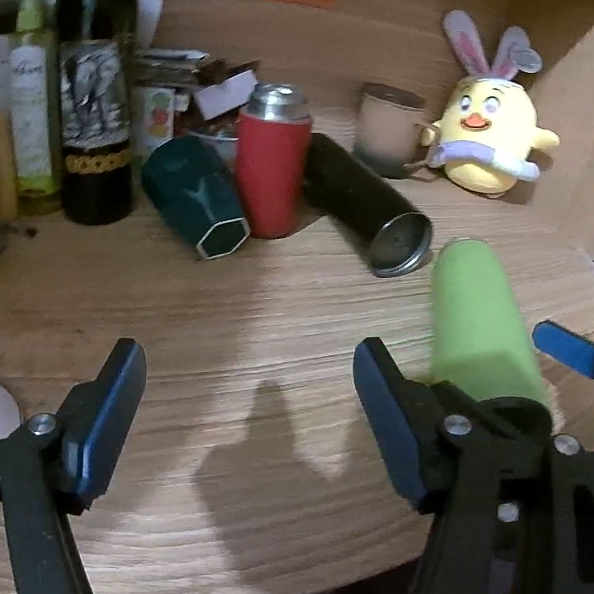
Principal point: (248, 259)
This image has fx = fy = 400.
Input: Taking the camera as the origin, where is the wine bottle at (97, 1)? Express it as x, y, z in metres along x right, y down, z forward.
Output: (-0.116, -0.185, 0.245)
Input: Estimate where the mug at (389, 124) is relative to the camera in 3D, returning x, y, z in metres with axes x right, y down, z forward.
Output: (0.180, -0.156, 0.477)
Input: Please provide the camera-relative position of the black tumbler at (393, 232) as an (x, y, z) triple in metres, using the convention x right, y down, z forward.
Output: (0.115, -0.010, 0.306)
